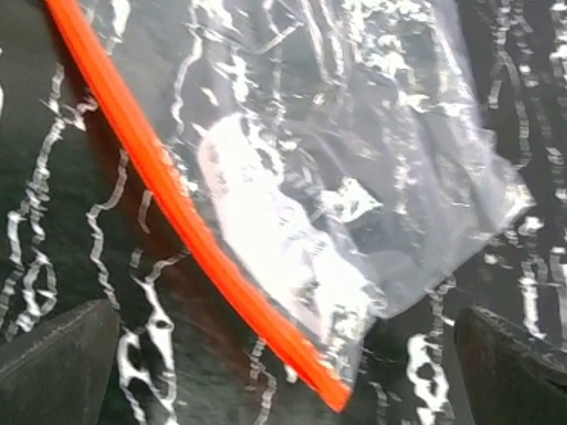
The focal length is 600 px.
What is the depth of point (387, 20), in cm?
40.7
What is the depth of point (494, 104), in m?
0.439
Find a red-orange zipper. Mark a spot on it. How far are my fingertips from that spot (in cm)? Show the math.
Where the fingertips would meet: at (284, 323), depth: about 14.9 cm
Red-orange zipper: at (115, 98), depth: about 27.5 cm
Forward = object depth - fingertip depth = 27.5 - 14.9 = 12.6 cm
Right of the fingertips: about -8.0 cm
Down from the fingertips: about -8.7 cm
Straight-line distance = sqrt(forward^2 + right^2 + down^2) = sqrt(12.6^2 + (-8.0)^2 + (-8.7)^2) = 17.3 cm
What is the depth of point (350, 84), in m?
0.375
